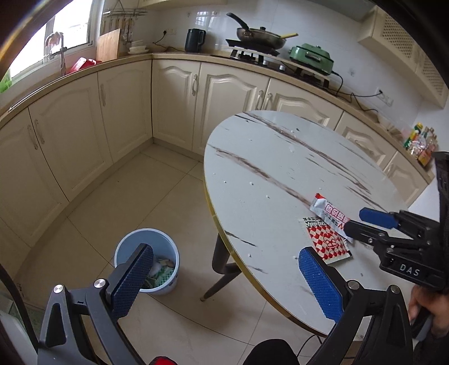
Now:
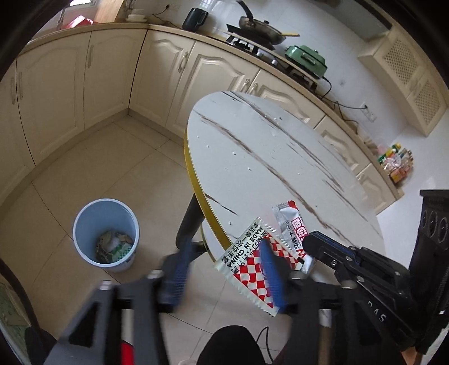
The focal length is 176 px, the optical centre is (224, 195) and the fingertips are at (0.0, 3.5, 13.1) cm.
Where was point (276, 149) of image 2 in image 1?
[295, 166]
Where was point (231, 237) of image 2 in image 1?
[251, 268]
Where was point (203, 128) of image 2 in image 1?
[219, 162]
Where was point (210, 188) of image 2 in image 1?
[230, 225]
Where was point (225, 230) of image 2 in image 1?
[245, 263]
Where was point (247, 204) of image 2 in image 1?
[266, 234]
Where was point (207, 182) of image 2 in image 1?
[226, 220]
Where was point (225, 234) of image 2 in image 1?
[245, 266]
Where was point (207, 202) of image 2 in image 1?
[228, 239]
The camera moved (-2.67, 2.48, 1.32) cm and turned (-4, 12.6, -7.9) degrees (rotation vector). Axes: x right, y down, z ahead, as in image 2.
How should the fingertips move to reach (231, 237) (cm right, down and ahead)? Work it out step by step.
In image 1: (251, 268)
Lens distortion: small
Corrected for the turn = (251, 268) rotated by (4, -12.6, 7.9) degrees = (203, 254)
Disparity in x = 203 − 231 = -28 px
Pixels from centre = 203 − 224 = -21 px
Depth = (focal length × move right − pixels from centre × move ahead) / disparity = (176 × (-2.67) − (-21) × 1.32) / (-28) = (-469.92 − (-27.72)) / (-28) = -442.2 / (-28) = 15.8 cm
Right of the camera = (x − centre x) × depth / focal length = (231 − 224) × 15.8 / 176 = 0.6 cm
Down from the camera = (y − centre y) × depth / focal length = (237 − 195) × 15.8 / 176 = 3.8 cm
From the fingertips = (right, down, depth) − fingertips = (0.6, 3.8, 15.8) − (0.0, 3.5, 13.1) = (0.6, 0.3, 2.7) cm
Between the fingers? no
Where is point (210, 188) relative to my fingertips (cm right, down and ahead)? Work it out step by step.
In image 1: (230, 225)
Lens distortion: small
Corrected for the turn = (230, 225) rotated by (4, -12.6, 7.9) degrees = (188, 211)
Disparity in y = 211 − 188 = 23 px
Pixels from centre = 211 − 195 = 16 px
Depth = (focal length × move down − pixels from centre × move ahead) / disparity = (176 × 2.48 − 16 × 1.32) / 23 = (436.48 − 21.12) / 23 = 415.36 / 23 = 18.1 cm
Right of the camera = (x − centre x) × depth / focal length = (210 − 224) × 18.1 / 176 = -1.4 cm
Down from the camera = (y − centre y) × depth / focal length = (188 − 195) × 18.1 / 176 = -0.7 cm
From the fingertips = (right, down, depth) − fingertips = (-1.4, -0.7, 18.1) − (0.0, 3.5, 13.1) = (-1.4, -4.2, 5.0) cm
Between the fingers? no
